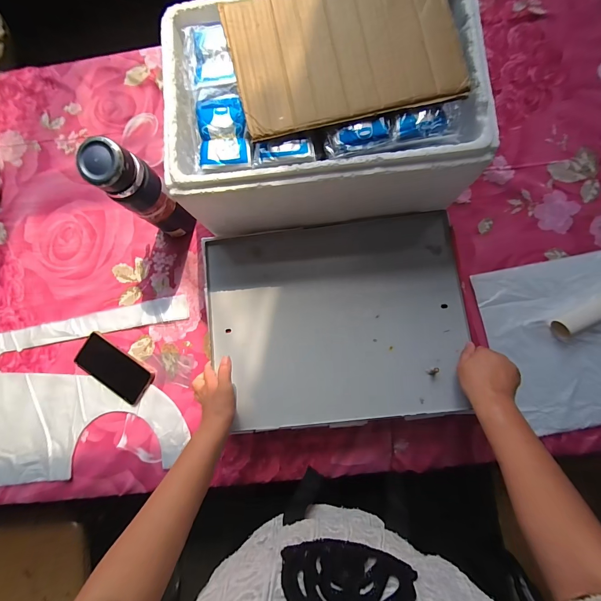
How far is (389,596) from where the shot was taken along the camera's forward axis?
217 mm

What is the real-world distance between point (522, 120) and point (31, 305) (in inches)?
41.59

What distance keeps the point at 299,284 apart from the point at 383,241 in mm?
160

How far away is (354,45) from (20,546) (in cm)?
122.1

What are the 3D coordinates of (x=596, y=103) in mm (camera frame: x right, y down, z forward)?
(573, -381, 602)

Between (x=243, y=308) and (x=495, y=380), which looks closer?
(x=495, y=380)

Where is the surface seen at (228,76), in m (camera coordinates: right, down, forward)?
(-0.091, -0.282, 0.392)

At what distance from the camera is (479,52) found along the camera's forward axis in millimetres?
393

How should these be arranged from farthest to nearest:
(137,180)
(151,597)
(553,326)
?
(553,326), (137,180), (151,597)

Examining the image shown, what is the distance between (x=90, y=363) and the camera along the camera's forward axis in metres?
0.637

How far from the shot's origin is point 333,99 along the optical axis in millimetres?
383

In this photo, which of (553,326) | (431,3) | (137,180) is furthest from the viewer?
(553,326)

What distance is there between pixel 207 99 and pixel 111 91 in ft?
1.501

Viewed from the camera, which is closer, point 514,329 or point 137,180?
point 137,180

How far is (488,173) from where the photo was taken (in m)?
0.608

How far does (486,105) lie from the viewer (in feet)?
1.272

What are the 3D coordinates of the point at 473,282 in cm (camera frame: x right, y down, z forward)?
(32.8, -3.4, 59.1)

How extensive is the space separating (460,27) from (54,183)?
793 mm

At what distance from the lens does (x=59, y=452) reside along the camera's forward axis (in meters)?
0.618

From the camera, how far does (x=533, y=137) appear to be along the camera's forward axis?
1.973ft

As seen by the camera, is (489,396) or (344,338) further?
(344,338)

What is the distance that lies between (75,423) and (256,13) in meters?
0.760

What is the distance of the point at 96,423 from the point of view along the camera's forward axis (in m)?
0.629
